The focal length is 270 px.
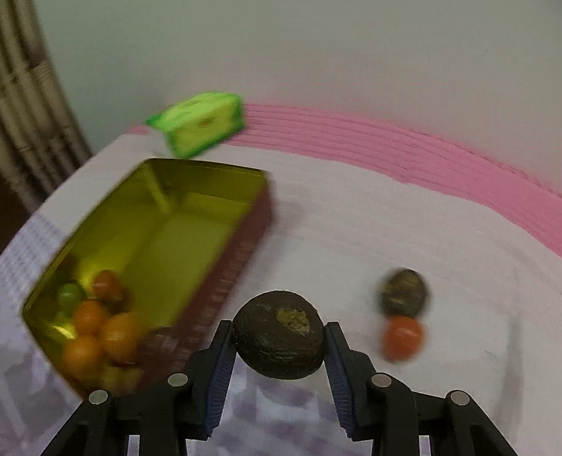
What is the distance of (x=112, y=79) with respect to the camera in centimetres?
62.0

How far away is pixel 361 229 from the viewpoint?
253mm

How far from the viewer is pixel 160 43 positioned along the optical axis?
1.556 ft

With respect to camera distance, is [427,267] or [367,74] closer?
[427,267]

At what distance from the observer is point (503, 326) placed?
0.164 m

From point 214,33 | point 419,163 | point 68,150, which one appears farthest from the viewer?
point 68,150

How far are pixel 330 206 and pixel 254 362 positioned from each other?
0.678 feet

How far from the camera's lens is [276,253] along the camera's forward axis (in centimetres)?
24.3

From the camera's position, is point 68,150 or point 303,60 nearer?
point 303,60

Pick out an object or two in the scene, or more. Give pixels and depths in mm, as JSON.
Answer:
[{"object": "dark brown round fruit", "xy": [279, 340], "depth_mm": 97}, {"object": "gold tin", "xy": [206, 181], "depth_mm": 293}, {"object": "small red tomato", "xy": [403, 339], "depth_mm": 155}]

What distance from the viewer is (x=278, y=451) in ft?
0.429

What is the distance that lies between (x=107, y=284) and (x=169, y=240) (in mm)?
82

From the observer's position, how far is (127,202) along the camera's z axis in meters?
0.289

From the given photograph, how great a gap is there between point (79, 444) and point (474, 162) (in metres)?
0.470

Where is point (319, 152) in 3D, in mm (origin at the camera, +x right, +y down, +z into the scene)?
(51, -102, 353)

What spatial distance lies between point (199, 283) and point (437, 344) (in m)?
0.182

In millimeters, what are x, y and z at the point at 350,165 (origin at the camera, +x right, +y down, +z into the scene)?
(87, -80, 328)

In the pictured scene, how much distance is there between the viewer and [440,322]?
0.591 feet
